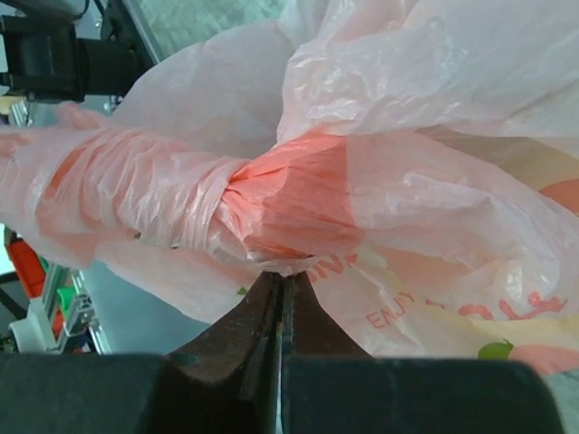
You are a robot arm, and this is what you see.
Pick the nearer of pixel x=272, y=1 and pixel x=53, y=58.
Pixel x=272, y=1.
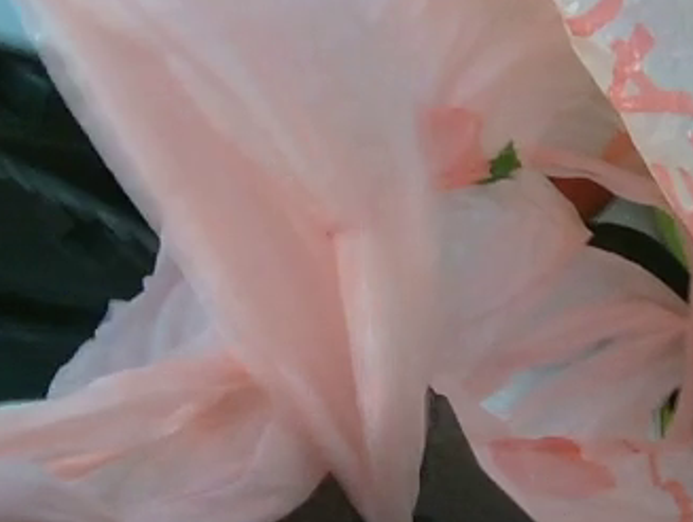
Pick the nearer of pixel x=452, y=508 and pixel x=456, y=24.
Pixel x=452, y=508.
